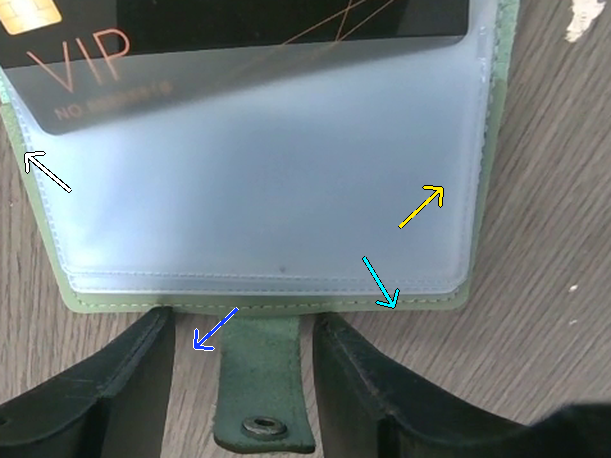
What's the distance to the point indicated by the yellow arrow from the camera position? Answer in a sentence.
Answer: From the lens, the point indicated by the yellow arrow is about 121 millimeters away.
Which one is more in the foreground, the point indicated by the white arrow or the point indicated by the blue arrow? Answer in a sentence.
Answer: Depth-wise, of the point indicated by the white arrow and the point indicated by the blue arrow, the nearer is the point indicated by the white arrow.
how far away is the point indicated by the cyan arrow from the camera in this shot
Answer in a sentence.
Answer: The range from the camera to the point indicated by the cyan arrow is 138 millimeters.
